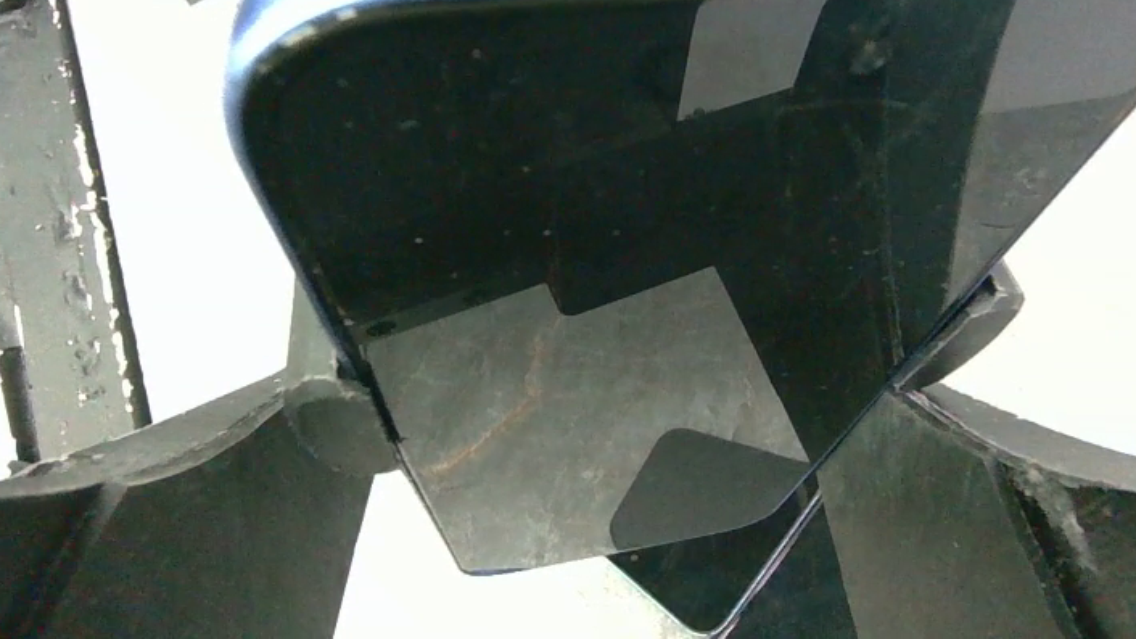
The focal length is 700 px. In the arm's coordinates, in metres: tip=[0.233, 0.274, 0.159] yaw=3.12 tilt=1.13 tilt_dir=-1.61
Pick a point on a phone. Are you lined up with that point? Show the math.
Phone: at (657, 144)
Spot straight below the gripper: (592, 333)
Error right in the image ≈ 0.004 m
Error up in the image ≈ 0.003 m
Image right, in the arm's axes = (cos(yaw), sin(yaw)) = (cos(3.12), sin(3.12)) = (-1.000, 0.022)
Image up, in the arm's axes = (-sin(yaw), cos(yaw)) = (-0.022, -1.000)
Move = error right × image right + error up × image up = 0.004 × (-1.000, 0.022) + 0.003 × (-0.022, -1.000) = (-0.004, -0.003) m
Target = tip + move = (0.233, 0.274) + (-0.004, -0.003) = (0.229, 0.271) m
Length of the move = √((-0.004)² + (-0.003)²) = 0.005 m
Lined up (within 0.02 m)? 0.005 < 0.02, so yes
